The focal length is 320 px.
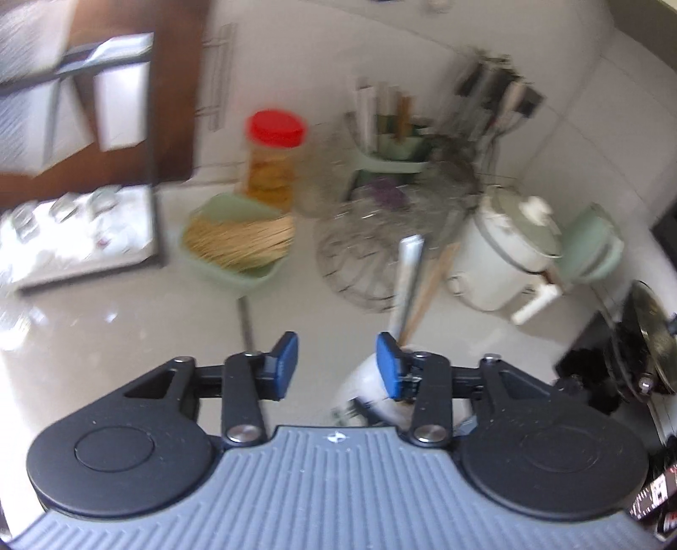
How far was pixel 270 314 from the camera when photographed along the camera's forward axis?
1.388ft

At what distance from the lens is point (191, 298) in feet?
1.294

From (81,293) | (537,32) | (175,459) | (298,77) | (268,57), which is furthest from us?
(537,32)

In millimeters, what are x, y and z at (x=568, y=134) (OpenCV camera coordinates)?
(807, -463, 817)

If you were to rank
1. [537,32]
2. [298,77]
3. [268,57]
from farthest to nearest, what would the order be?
[537,32] → [298,77] → [268,57]

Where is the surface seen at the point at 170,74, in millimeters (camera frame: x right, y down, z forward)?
(-212, -245, 307)

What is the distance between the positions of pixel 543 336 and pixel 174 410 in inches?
29.07

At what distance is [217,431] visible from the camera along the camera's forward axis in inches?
11.98

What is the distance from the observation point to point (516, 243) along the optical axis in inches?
17.47

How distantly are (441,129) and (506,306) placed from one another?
1.301 ft

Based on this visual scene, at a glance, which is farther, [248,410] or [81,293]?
[81,293]

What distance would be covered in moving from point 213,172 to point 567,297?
94.6cm

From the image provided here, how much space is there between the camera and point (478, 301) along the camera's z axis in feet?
1.794

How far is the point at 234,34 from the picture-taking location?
0.337m

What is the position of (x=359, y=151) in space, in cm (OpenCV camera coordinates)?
(3.5, -19.2, 50.4)

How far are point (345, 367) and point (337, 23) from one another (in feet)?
1.677

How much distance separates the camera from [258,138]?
0.422 meters

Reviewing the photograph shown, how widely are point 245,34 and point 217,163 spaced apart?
0.237m

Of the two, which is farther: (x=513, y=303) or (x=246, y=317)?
(x=513, y=303)

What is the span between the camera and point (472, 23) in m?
0.446

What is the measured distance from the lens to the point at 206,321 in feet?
1.256

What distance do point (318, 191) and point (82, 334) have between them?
43.5cm
